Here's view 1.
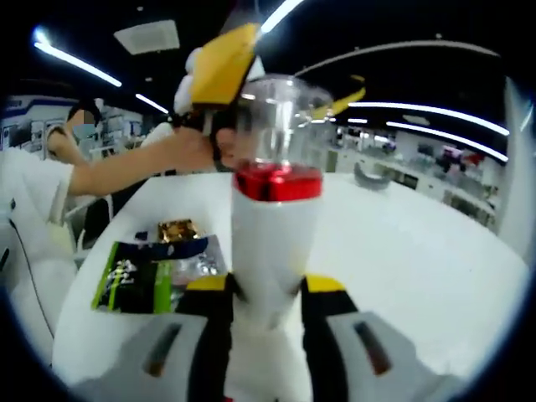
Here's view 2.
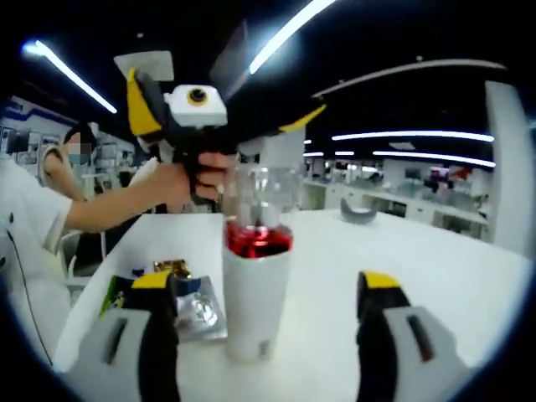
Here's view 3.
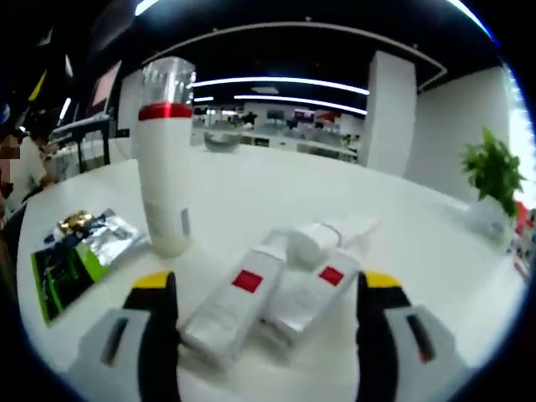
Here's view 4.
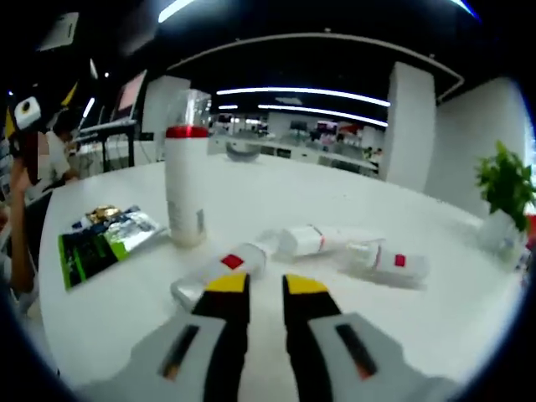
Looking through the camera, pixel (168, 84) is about 3.477 metres away.
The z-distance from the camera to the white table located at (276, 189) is 0.457 metres.
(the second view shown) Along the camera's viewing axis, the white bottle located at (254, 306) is 0.090 metres out.
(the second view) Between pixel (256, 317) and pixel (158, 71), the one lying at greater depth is pixel (158, 71).
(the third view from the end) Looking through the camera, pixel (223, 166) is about 0.206 metres away.
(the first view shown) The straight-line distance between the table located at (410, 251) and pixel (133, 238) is 0.453 metres.
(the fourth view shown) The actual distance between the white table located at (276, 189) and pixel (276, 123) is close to 5.120 metres.
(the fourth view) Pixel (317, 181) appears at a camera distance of 0.609 metres.
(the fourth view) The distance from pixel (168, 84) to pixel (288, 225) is 5.236 metres.
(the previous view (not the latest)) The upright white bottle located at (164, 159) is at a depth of 0.107 metres.
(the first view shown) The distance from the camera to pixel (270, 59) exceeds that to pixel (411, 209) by 2.622 metres.
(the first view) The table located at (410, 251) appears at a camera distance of 0.224 metres.
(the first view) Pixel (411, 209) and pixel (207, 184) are 0.636 metres apart.
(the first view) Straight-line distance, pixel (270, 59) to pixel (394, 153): 4.085 metres.
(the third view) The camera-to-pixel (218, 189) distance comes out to 0.321 metres.
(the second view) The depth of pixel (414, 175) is 3.515 metres.
